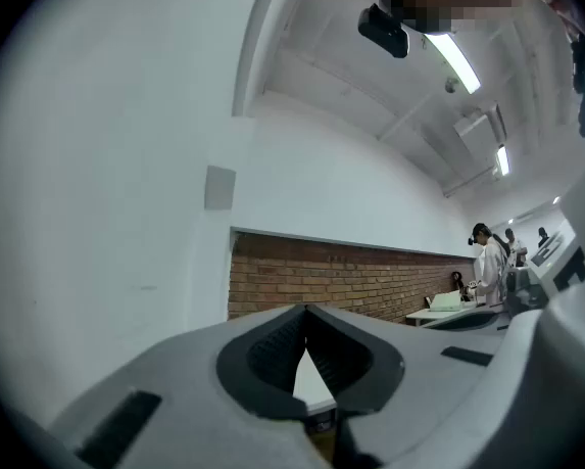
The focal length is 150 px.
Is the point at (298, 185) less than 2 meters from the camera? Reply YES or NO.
YES.
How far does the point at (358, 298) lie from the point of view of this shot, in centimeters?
About 113.2 centimeters.
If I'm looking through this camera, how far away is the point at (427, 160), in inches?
About 85.1 inches.
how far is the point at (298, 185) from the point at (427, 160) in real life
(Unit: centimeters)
About 293.5 centimeters.
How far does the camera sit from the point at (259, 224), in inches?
About 35.6 inches.
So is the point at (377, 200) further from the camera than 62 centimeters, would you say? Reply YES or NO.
YES.
